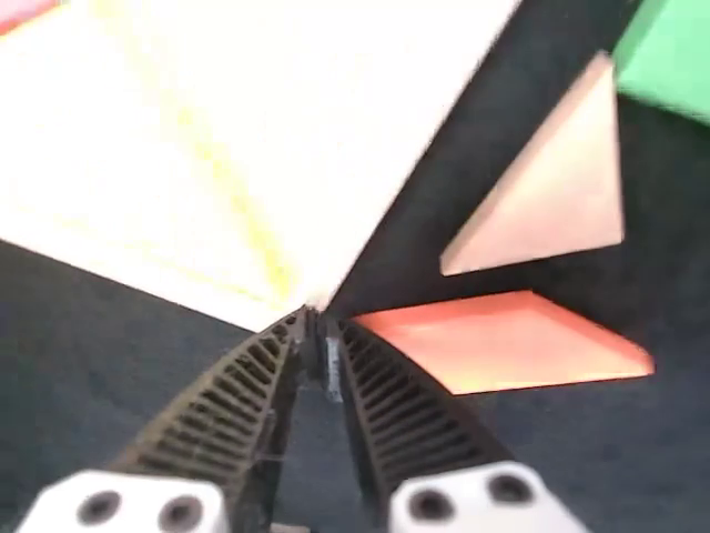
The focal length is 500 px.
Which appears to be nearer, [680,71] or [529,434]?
[680,71]

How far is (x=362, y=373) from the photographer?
10.7 cm

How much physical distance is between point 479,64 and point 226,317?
8.5 cm

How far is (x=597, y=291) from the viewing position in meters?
0.120

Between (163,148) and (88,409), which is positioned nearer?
(163,148)

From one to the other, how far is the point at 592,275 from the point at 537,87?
0.048 meters

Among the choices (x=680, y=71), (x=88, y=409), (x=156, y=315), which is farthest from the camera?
(x=88, y=409)

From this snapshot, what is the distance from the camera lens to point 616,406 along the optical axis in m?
0.144

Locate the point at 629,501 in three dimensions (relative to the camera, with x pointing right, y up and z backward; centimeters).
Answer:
(9.7, -8.4, -17.3)

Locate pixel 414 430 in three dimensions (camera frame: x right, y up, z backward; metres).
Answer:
(0.012, -0.031, -0.091)

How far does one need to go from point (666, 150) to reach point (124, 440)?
17.6cm

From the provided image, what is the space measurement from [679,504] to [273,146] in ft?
0.601

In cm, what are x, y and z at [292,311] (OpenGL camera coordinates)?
(-1.4, -1.4, -12.8)

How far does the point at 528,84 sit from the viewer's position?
93 mm

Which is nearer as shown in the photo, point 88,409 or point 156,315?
point 156,315

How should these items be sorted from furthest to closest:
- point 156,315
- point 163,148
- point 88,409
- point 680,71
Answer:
1. point 88,409
2. point 156,315
3. point 163,148
4. point 680,71

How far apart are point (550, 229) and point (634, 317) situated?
0.043m

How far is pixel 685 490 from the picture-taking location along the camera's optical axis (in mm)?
168

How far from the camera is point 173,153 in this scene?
10.5 centimetres

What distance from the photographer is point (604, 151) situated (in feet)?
0.294

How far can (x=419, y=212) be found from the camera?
110 mm

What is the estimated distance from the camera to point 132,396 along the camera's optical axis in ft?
0.512
